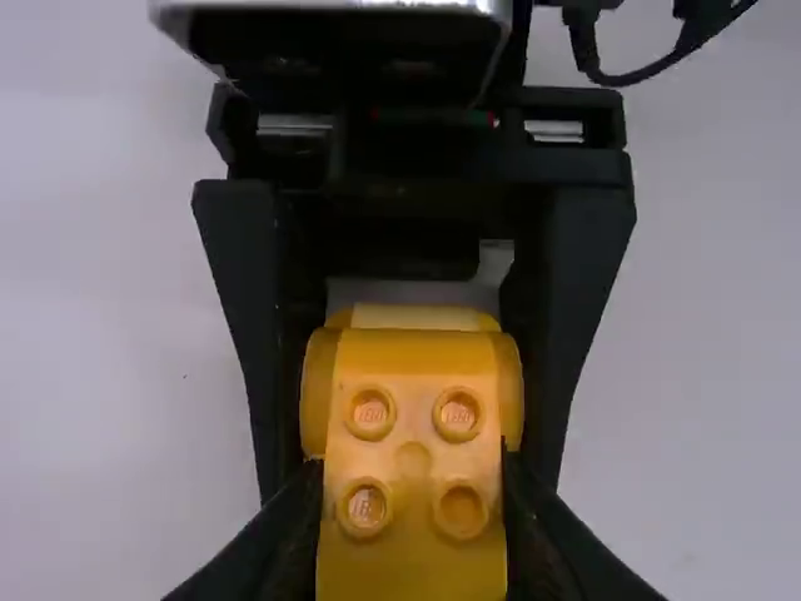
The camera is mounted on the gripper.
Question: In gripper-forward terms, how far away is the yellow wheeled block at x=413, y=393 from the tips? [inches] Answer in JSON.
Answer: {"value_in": 0.3}

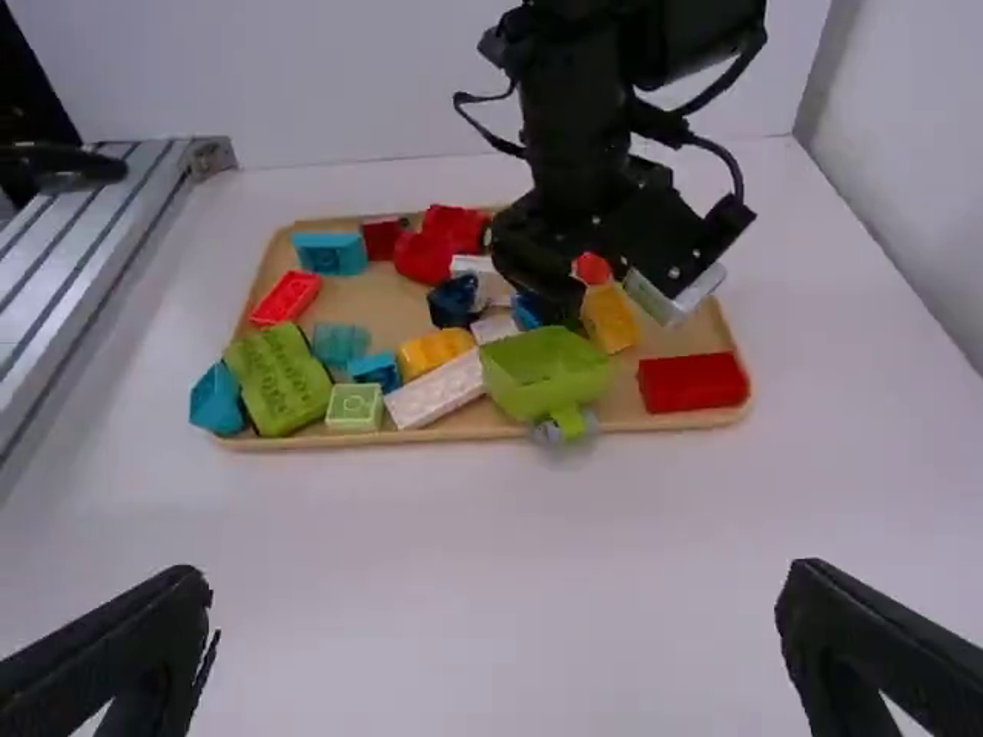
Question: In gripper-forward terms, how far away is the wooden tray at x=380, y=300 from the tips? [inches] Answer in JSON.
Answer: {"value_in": 16.2}

